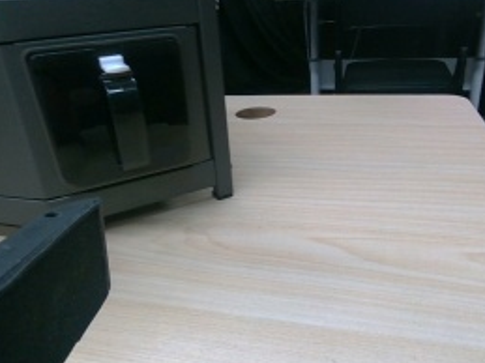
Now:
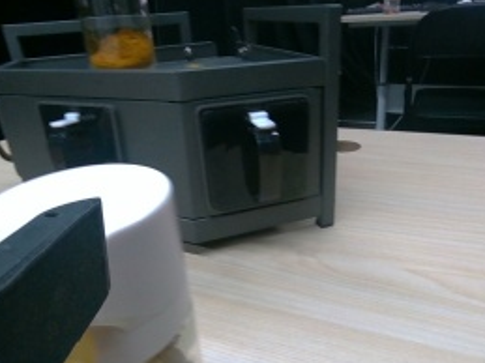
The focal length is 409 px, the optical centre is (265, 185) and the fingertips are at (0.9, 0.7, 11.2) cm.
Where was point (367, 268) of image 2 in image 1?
[266, 241]
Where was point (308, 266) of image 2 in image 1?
[194, 245]
